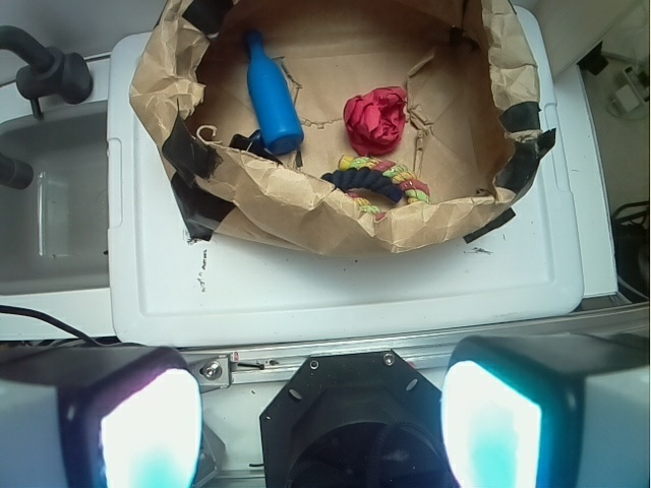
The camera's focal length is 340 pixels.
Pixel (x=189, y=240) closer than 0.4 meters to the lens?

Yes.

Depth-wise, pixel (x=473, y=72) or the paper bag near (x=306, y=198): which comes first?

The paper bag near (x=306, y=198).

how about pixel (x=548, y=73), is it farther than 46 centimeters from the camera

No.

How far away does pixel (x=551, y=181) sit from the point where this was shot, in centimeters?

28 centimeters.

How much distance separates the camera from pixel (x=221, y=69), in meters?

0.30 meters.

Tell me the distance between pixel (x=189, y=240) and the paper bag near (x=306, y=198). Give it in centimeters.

15 centimeters.

